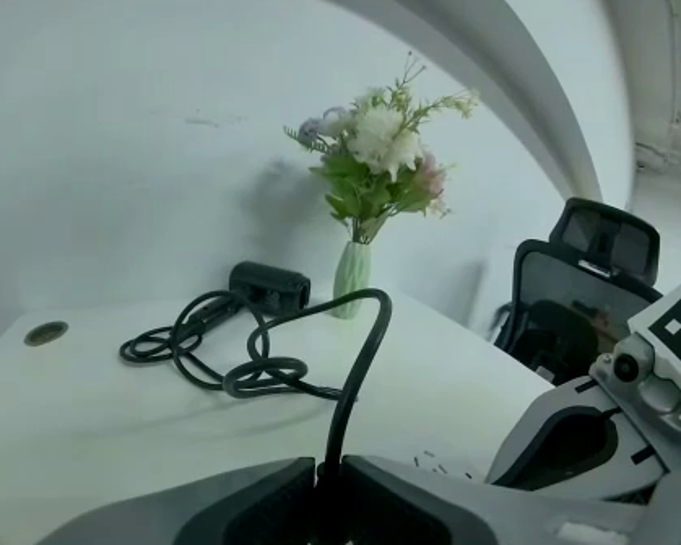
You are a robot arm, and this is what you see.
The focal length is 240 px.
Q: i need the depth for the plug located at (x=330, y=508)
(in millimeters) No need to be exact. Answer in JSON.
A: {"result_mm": 75}
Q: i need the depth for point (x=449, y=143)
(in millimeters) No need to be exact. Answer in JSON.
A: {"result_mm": 608}
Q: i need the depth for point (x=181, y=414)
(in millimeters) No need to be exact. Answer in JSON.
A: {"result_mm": 165}
